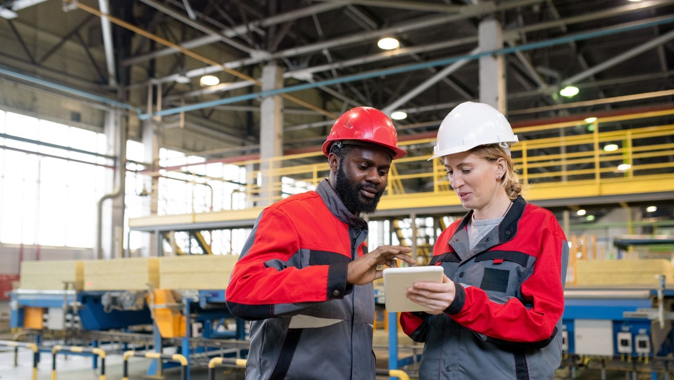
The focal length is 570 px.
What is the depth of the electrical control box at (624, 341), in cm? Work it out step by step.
Opposite edges: (624, 332), (624, 353)
Real size: about 24.9 cm
Size in pixels = 353 - 332 = 21 px
Distance from the camera = focal length * real size / size in pixels = 570 * 24.9 / 21 = 675.9 cm
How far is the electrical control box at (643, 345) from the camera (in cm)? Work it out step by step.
Opposite edges: (642, 334), (642, 354)
Real size: about 23.6 cm
Size in pixels = 354 - 334 = 20 px
Distance from the camera = focal length * real size / size in pixels = 570 * 23.6 / 20 = 672.6 cm
